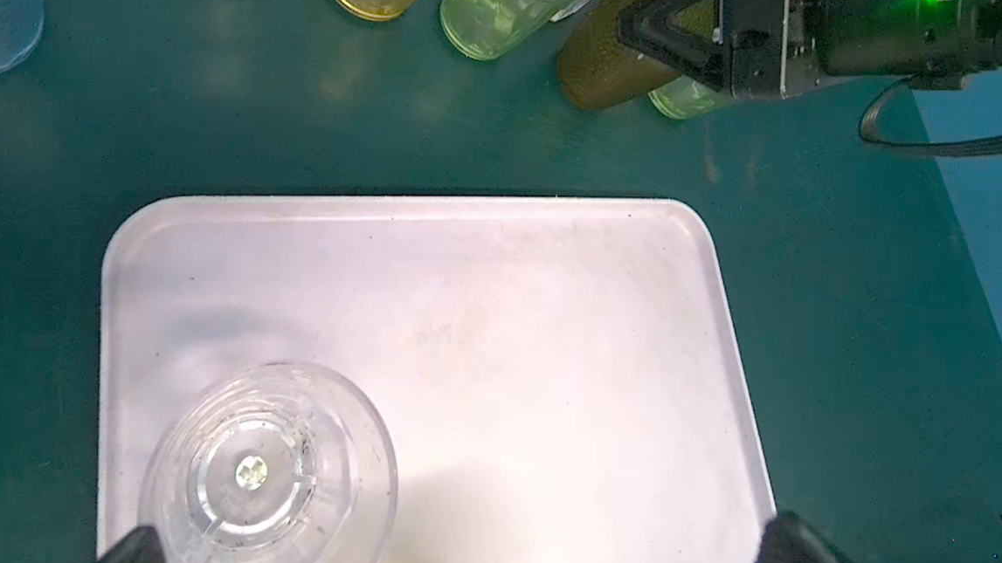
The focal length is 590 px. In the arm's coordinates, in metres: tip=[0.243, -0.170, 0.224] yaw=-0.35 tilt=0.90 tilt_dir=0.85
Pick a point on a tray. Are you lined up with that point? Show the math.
Tray: pixel (527, 327)
Going straight down, the gripper lands at: (265, 474)
Offset right in the picture: about 0.143 m
Offset up in the picture: about 0.071 m
Picture right, in the arm's axes = (cos(yaw), sin(yaw)) = (cos(-0.35), sin(-0.35)) = (0.939, -0.343)
Picture up, in the arm's axes = (-sin(yaw), cos(yaw)) = (0.343, 0.939)
Move = offset right * picture right + offset up * picture up = 0.143 * (0.939, -0.343) + 0.071 * (0.343, 0.939) = (0.159, 0.018) m
Goal = tip + move = (0.243, -0.170) + (0.159, 0.018) = (0.402, -0.152) m
Length of the move = sqrt(0.159^2 + 0.018^2) = 0.160 m
Lined up (within 0.02 m)? 0.160 >= 0.02, so no
